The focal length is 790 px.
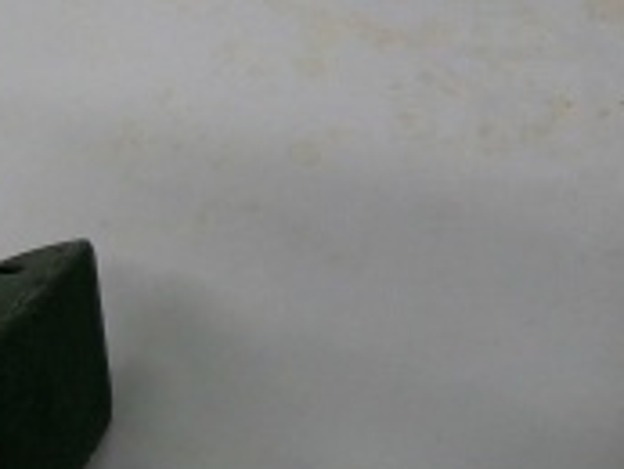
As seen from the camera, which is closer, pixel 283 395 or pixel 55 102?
pixel 283 395

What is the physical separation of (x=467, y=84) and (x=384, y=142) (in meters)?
0.018

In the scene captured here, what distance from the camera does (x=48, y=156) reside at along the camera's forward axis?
0.123m

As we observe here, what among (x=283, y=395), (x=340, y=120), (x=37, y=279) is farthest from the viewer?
(x=340, y=120)

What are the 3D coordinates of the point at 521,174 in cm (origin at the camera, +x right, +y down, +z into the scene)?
(3.2, -0.9, 11.7)

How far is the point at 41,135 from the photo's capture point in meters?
0.125

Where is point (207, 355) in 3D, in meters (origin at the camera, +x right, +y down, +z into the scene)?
(-0.014, 0.016, 0.106)

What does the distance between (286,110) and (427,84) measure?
0.023 meters

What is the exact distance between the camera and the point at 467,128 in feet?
0.399

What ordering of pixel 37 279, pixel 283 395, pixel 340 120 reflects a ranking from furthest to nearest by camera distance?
pixel 340 120 > pixel 283 395 > pixel 37 279

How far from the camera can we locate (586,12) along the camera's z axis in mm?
131

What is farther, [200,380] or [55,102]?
[55,102]

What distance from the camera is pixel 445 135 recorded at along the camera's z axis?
0.121 meters

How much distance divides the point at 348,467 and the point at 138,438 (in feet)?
0.089

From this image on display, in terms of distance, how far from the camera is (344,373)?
0.104m

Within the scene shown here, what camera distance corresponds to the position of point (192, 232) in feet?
0.378

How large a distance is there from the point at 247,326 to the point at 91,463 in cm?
2.6

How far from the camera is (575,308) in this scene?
10.6 centimetres

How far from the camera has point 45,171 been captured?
122 millimetres

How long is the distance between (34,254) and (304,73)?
5.7 cm

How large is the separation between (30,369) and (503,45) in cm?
9.1

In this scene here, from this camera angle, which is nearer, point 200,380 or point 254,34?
point 200,380

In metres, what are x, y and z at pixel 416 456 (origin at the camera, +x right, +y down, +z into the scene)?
(0.013, 0.028, 0.098)
